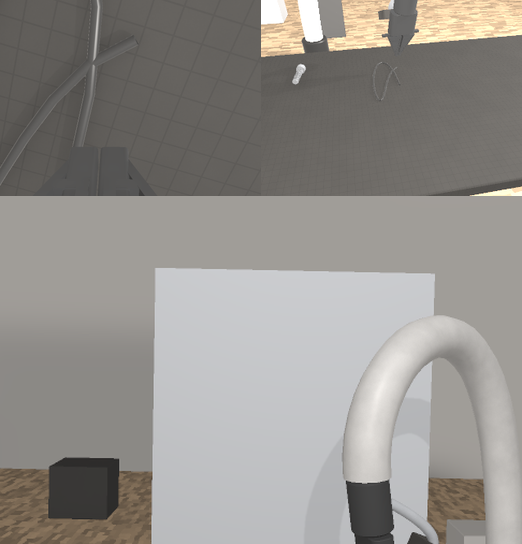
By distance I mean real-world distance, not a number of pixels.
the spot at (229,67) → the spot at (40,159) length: 108 mm
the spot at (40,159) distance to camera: 169 mm
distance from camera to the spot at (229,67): 147 mm
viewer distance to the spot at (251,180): 172 mm
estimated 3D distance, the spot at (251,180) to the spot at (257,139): 25 mm
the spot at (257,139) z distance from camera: 162 mm
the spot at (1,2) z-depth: 135 mm
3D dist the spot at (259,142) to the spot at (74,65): 100 mm
